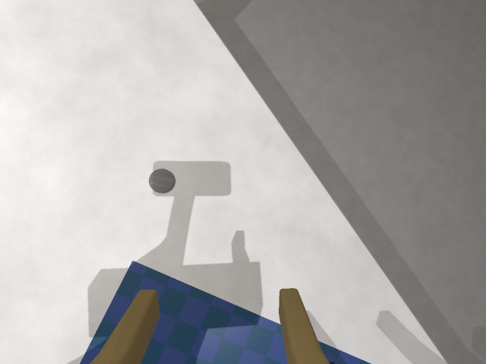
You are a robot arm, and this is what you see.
<question>Is the coin to your left, gripper-wise? Reply YES or NO.</question>
<answer>YES</answer>
<question>How far does the hand have to reach forward to get level with the coin? [mm] A rough figure will do.</question>
<answer>Roughly 148 millimetres</answer>
